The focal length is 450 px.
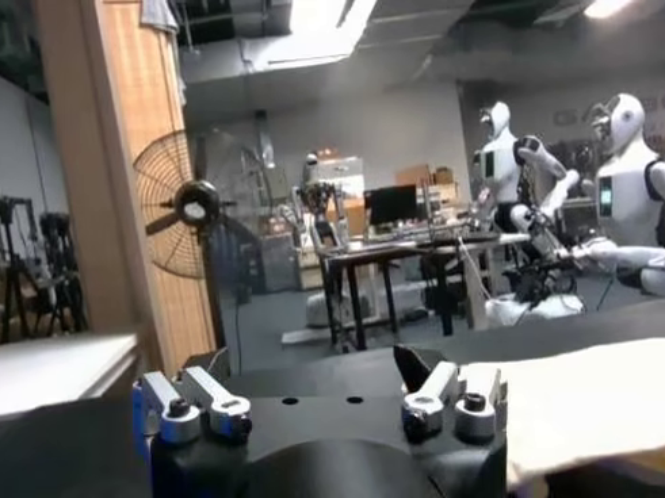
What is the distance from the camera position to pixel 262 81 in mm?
6585

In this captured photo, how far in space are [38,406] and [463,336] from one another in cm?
59.9

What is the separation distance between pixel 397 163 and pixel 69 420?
7078 mm

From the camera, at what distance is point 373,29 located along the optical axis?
220.10 inches

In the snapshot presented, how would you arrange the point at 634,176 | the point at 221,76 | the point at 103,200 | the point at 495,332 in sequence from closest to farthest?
the point at 495,332 < the point at 103,200 < the point at 634,176 < the point at 221,76

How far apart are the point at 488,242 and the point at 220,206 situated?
3.218 feet

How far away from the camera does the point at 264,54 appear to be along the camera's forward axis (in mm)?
6128

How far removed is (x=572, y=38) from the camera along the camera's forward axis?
276.02 inches

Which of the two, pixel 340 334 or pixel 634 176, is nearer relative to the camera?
pixel 634 176

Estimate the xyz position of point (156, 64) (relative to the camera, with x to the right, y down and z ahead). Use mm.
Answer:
(-757, -793, 1845)

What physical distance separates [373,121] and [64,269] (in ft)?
17.43

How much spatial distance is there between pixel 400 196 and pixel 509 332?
3.68 meters

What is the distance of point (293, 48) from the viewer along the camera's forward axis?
6.12 m

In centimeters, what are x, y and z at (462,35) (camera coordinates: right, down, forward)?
(199.1, -329.1, 702.5)

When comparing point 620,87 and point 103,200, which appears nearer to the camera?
point 103,200

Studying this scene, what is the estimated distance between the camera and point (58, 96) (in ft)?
4.56

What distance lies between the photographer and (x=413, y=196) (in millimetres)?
4249

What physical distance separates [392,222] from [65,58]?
321.4cm

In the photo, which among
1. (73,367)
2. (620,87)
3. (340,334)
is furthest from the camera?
(620,87)

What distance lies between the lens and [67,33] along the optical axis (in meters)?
1.37

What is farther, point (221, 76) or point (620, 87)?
point (620, 87)

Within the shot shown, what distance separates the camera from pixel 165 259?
1523 mm

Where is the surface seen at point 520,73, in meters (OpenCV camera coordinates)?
(2.893, -2.711, 7.105)
